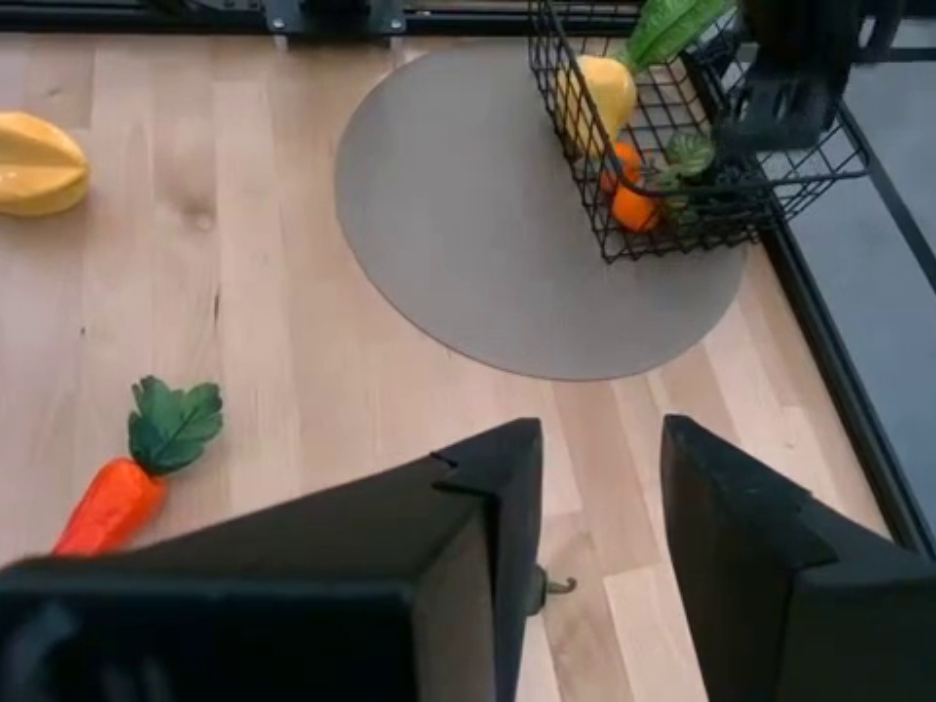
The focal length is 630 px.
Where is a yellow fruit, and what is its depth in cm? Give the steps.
Location: (4, 158)
Edges: (4, 114), (4, 211)
Span in the image = 211 - 114 = 97 px
Physical span ~ 6.7 cm
Distance from the camera = focal length * physical span / span in the image = 630 * 6.7 / 97 = 43.5 cm
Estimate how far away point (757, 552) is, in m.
0.070
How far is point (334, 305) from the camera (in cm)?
48.5
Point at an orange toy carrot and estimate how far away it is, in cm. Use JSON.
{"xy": [178, 418], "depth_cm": 38.4}
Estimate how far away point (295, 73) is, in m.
0.580
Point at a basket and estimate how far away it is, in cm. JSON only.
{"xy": [732, 207], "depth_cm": 53.9}
